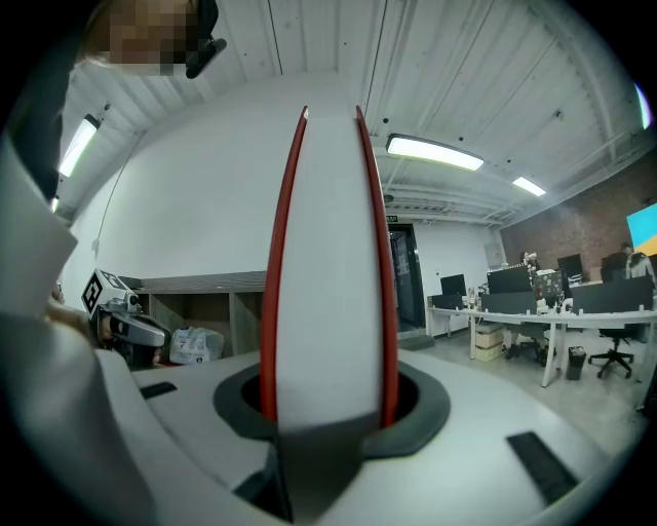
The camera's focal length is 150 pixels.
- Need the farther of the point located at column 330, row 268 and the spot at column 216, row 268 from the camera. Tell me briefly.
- The spot at column 216, row 268 is farther.
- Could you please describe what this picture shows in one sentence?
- A wide-angle view shows a gripper with two red-edged fingers in a white-walled office, with desks, monitors and chairs on the right and a wooden shelving unit on the left.
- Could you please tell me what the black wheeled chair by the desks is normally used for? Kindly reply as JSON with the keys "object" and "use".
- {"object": "office chair", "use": "sitting at a desk"}
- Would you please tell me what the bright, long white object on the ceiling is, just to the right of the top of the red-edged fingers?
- It is a ceiling light.
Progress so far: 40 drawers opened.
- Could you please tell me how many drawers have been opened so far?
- 40 drawers
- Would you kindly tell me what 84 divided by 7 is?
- It is 12.
